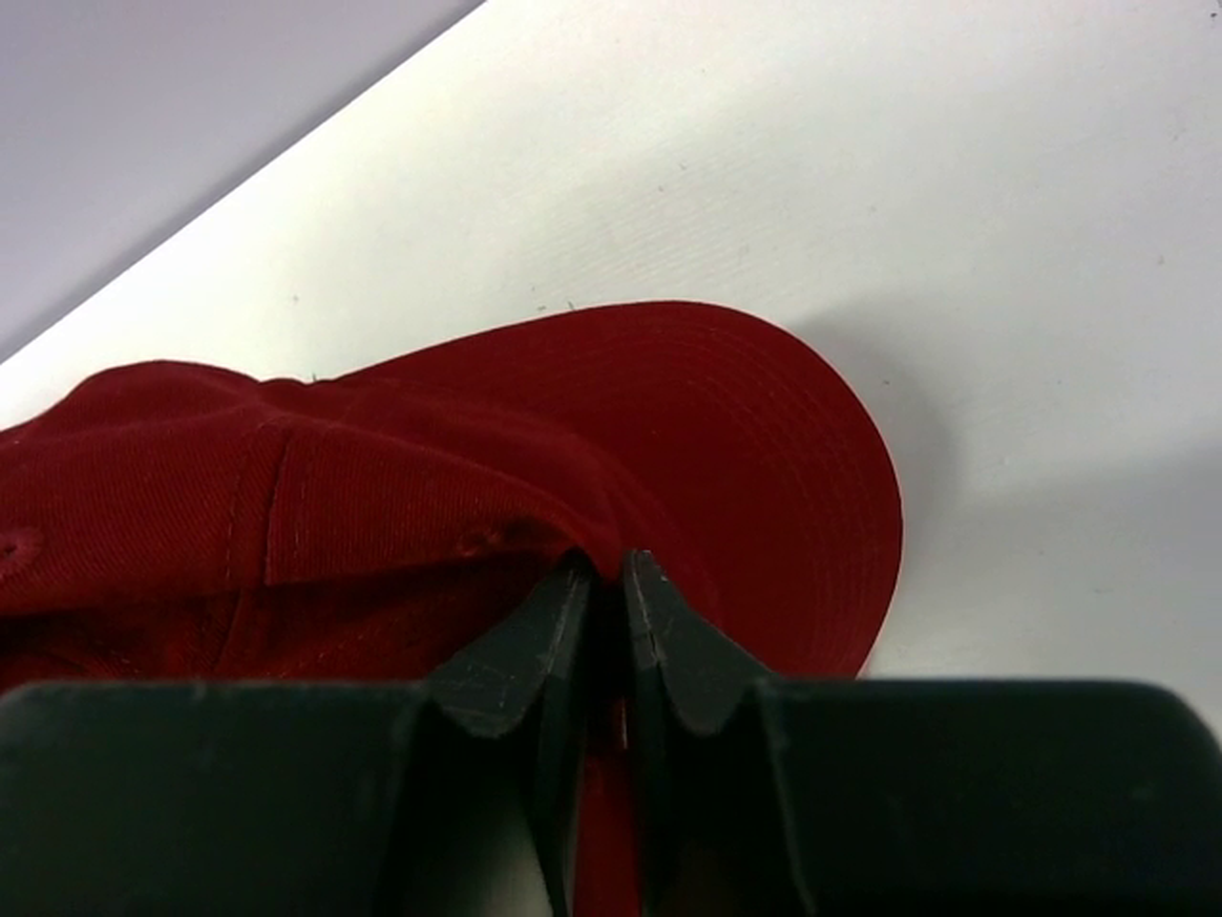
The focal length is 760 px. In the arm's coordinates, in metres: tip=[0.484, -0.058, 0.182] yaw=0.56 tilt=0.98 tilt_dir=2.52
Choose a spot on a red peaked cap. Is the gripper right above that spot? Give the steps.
Red peaked cap: at (210, 524)
Going straight down, the gripper lands at: (816, 507)
Error right in the picture ≈ -0.058 m
Error up in the picture ≈ 0.005 m, after correcting for the viewing angle (in raw pixels, the point is below the landing spot)
Picture right, in the arm's axes = (cos(yaw), sin(yaw)) = (cos(0.56), sin(0.56)) = (0.847, 0.531)
Picture up, in the arm's axes = (-sin(yaw), cos(yaw)) = (-0.531, 0.847)
Move = error right * picture right + error up * picture up = -0.058 * (0.847, 0.531) + 0.005 * (-0.531, 0.847) = (-0.052, -0.027) m
Target = tip + move = (0.484, -0.058) + (-0.052, -0.027) = (0.432, -0.085) m
Distance to move = sqrt((-0.052)^2 + (-0.027)^2) = 0.059 m
Lined up (within 0.02 m)? 0.059 >= 0.02, so no
